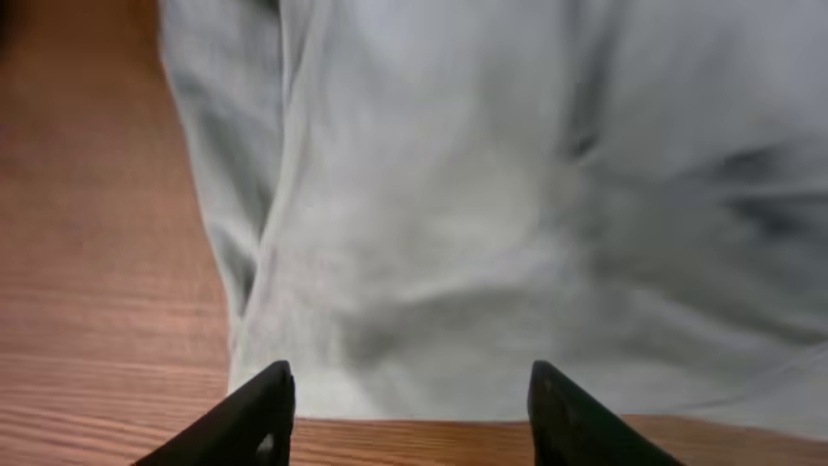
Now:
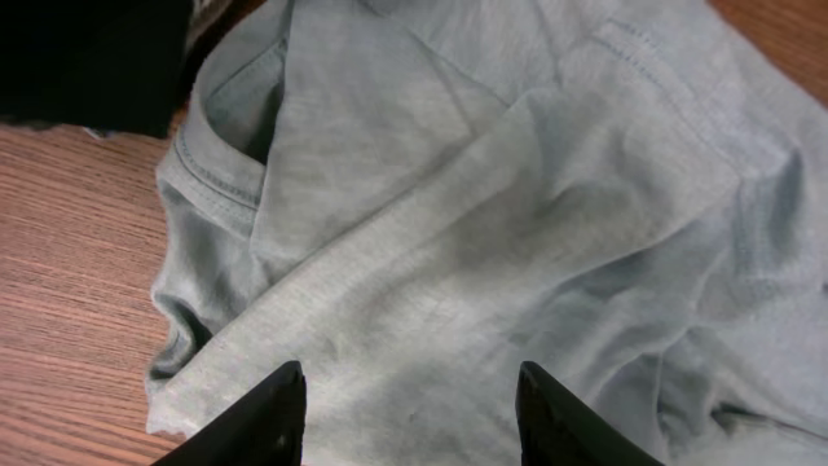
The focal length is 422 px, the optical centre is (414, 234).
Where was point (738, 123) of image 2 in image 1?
out of view
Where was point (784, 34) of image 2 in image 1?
out of view
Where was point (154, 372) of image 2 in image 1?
moved
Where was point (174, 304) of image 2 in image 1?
moved
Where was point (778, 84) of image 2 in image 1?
out of view
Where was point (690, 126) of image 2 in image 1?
out of view
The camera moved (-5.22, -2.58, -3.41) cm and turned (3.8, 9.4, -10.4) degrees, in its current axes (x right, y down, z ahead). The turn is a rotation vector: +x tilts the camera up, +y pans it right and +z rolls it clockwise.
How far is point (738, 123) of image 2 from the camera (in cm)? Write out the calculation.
In image 1: out of view, so can't triangulate
Depth ≈ 16.7 cm
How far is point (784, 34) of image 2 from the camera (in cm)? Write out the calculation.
In image 1: out of view, so can't triangulate
Depth ≈ 16.0 cm
